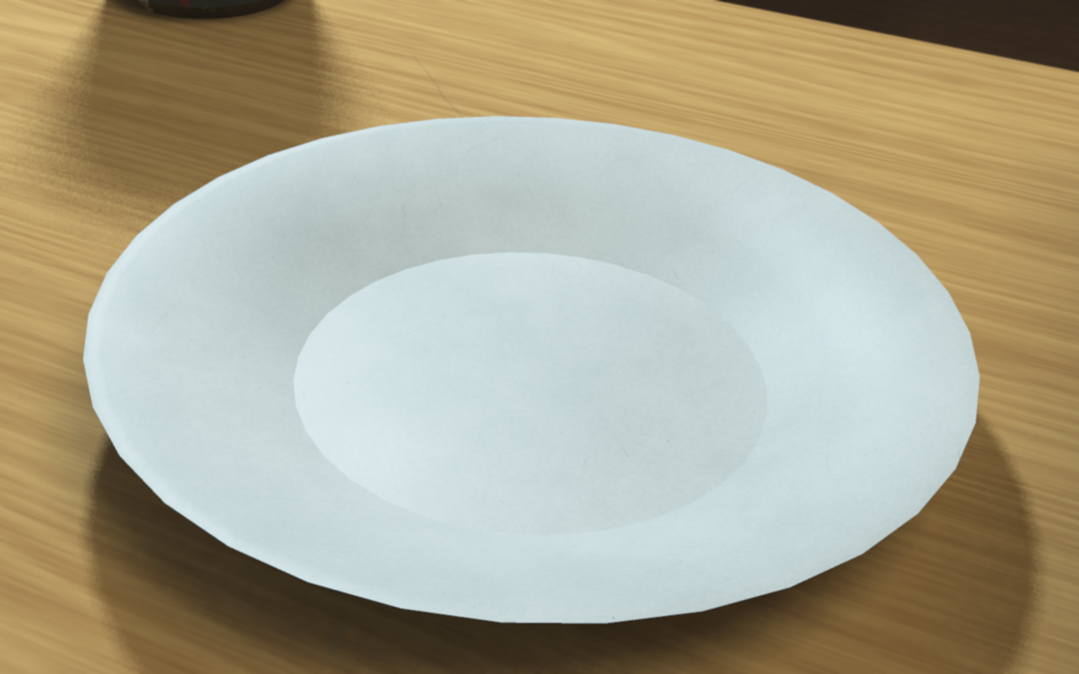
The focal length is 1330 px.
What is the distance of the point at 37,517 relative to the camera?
229mm

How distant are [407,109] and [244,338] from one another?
12.9 cm

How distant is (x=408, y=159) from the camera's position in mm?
309

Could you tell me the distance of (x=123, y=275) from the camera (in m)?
0.255

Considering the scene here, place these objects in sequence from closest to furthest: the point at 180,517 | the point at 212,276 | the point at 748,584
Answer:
the point at 748,584
the point at 180,517
the point at 212,276

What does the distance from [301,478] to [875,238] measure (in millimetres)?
132

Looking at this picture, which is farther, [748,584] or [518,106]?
[518,106]

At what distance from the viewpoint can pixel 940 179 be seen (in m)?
0.350

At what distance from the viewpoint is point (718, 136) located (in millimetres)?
366

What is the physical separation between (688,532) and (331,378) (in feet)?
0.259

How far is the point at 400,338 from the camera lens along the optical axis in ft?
0.890

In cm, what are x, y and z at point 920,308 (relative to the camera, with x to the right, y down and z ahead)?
(7.5, -0.6, 26.2)

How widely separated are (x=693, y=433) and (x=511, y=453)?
0.115ft

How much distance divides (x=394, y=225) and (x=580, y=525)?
9.9 centimetres

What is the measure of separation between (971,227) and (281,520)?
199 mm

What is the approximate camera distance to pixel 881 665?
21.0 centimetres

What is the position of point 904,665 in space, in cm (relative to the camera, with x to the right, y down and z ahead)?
(5.8, 5.2, 21.0)

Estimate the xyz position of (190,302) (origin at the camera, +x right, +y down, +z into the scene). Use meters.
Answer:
(-0.068, -0.007, 0.260)

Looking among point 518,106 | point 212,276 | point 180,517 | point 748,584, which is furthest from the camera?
point 518,106

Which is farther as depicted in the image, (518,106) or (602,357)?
(518,106)

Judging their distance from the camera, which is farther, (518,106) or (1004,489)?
(518,106)

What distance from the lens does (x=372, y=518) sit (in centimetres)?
22.0

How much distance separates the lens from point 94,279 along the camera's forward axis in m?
0.291
